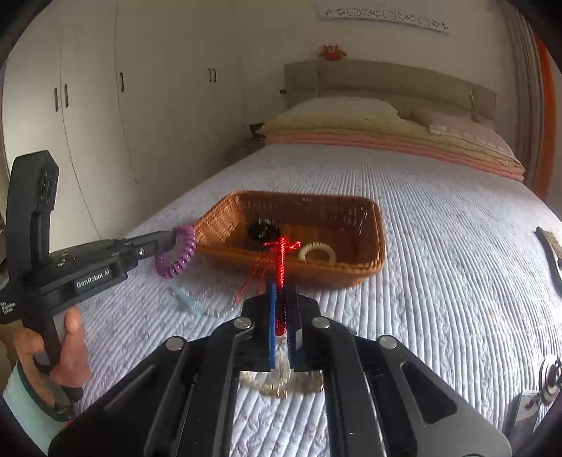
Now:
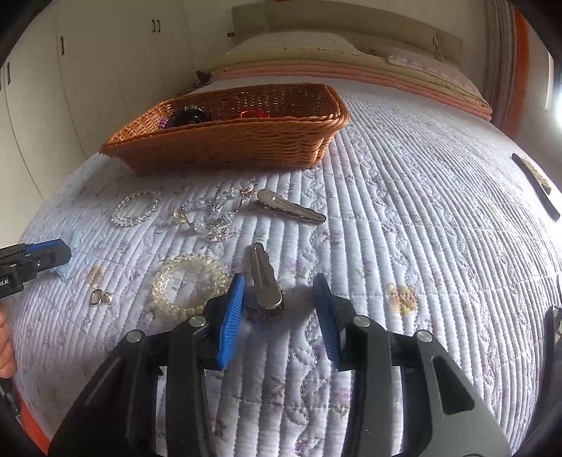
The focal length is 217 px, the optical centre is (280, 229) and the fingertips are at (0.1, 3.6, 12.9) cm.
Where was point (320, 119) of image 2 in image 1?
[364, 267]
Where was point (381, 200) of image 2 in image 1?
[398, 316]
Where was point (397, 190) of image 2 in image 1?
[412, 307]
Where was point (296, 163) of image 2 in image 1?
[343, 284]
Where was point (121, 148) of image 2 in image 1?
[207, 252]
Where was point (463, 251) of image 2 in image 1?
[448, 356]
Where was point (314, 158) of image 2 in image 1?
[356, 282]
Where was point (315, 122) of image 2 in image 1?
[360, 271]
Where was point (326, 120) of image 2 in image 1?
[368, 268]
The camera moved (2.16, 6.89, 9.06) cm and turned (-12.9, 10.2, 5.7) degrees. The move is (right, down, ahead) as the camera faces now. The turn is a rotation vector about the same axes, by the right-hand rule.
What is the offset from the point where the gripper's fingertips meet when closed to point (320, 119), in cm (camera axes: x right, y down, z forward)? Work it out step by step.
Match in image 1: (364, 267)
Lens distortion: too large to triangulate
Estimated depth ≈ 15.4 cm
Right of the camera ≈ 3.2 cm
Down from the camera ≈ -8.7 cm
Offset = (right, down, depth) - fingertips = (3.2, -8.7, 15.4) - (0.1, 3.6, 12.9) = (3.1, -12.3, 2.5) cm
Between the fingers? no
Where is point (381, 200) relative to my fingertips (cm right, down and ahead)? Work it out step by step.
Match in image 1: (398, 316)
Lens distortion: too large to triangulate
Estimated depth ≈ 18.2 cm
Right of the camera ≈ 9.3 cm
Down from the camera ≈ -2.6 cm
Offset = (right, down, depth) - fingertips = (9.3, -2.6, 18.2) - (0.1, 3.6, 12.9) = (9.2, -6.2, 5.3) cm
Between the fingers? no
